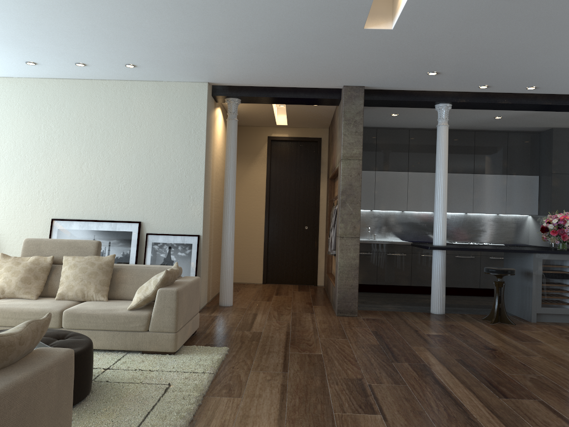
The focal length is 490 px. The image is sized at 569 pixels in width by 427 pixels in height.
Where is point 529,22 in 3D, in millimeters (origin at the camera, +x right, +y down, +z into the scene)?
(2132, -1658, 4281)

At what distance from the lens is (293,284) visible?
9.47m

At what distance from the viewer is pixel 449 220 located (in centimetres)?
940

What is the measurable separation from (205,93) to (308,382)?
164 inches

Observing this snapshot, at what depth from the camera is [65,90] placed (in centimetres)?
652

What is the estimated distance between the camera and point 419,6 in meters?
4.04

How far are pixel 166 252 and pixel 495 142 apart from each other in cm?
628

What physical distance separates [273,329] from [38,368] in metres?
3.65

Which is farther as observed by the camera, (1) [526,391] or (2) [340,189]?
(2) [340,189]

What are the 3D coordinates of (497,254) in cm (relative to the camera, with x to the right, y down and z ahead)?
(371, 71, 859)

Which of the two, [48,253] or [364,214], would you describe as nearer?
[48,253]

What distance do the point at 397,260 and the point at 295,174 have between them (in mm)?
2499

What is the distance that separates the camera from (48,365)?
202cm

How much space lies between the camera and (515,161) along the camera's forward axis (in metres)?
9.02

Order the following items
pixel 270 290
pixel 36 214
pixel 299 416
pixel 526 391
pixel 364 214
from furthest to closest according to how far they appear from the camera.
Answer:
pixel 364 214
pixel 270 290
pixel 36 214
pixel 526 391
pixel 299 416

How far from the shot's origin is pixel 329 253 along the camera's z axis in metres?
8.14

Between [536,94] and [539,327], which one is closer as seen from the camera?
[539,327]

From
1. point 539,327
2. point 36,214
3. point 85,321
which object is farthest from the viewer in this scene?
point 36,214

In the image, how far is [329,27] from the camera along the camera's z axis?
453 cm

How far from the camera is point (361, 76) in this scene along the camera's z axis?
6007mm

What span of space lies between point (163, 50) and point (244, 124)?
13.2ft

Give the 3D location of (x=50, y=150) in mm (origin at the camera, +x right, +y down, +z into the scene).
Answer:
(-3097, -827, 6516)

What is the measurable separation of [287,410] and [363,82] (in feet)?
14.4
